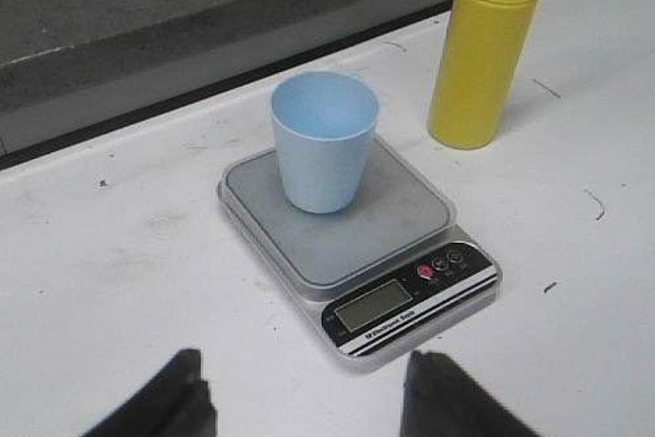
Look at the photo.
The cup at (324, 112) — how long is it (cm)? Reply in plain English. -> About 10.1 centimetres, I think.
